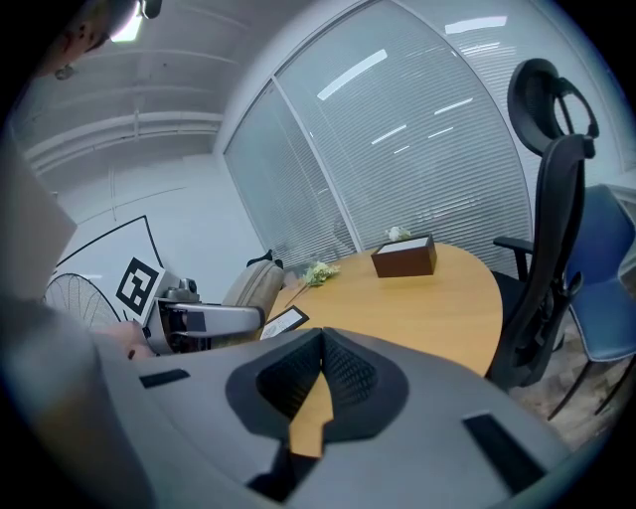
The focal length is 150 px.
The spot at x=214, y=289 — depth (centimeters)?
Around 134 cm.
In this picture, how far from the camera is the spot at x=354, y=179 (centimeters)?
It's 87 cm away.
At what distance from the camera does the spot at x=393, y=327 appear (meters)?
I'd estimate 0.29 m.
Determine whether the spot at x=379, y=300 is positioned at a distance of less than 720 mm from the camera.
Yep
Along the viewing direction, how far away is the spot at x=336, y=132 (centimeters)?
It's 79 cm away.
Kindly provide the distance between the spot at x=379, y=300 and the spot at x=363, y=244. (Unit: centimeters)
About 64 cm, straight-line.
